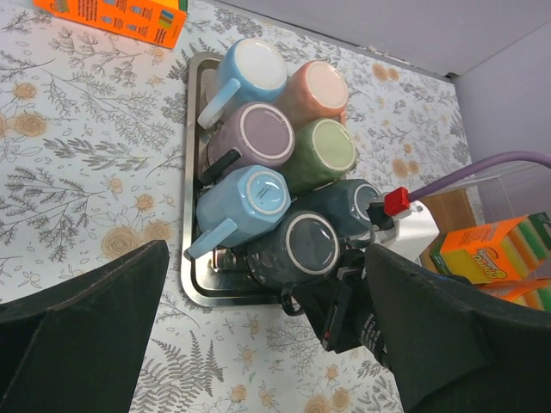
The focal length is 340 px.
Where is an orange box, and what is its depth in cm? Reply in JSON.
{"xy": [156, 21], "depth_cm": 41.2}
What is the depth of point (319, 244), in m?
0.39
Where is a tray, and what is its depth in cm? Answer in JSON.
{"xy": [217, 280], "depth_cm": 41.6}
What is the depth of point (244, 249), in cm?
44.2
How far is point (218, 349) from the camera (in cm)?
39.8
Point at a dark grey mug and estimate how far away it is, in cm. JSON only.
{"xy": [299, 253], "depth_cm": 37.4}
